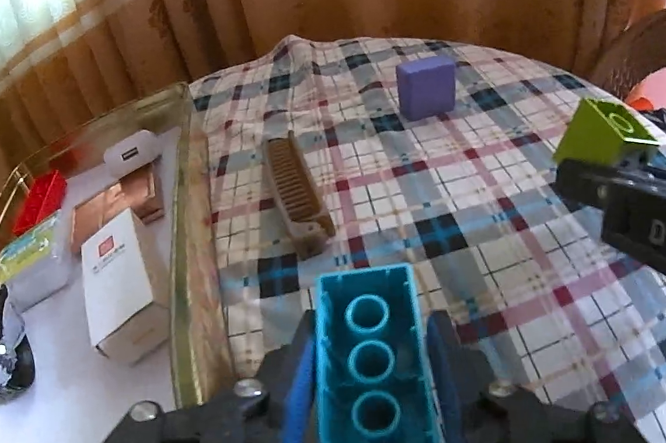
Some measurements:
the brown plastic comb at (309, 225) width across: 0.023 meters
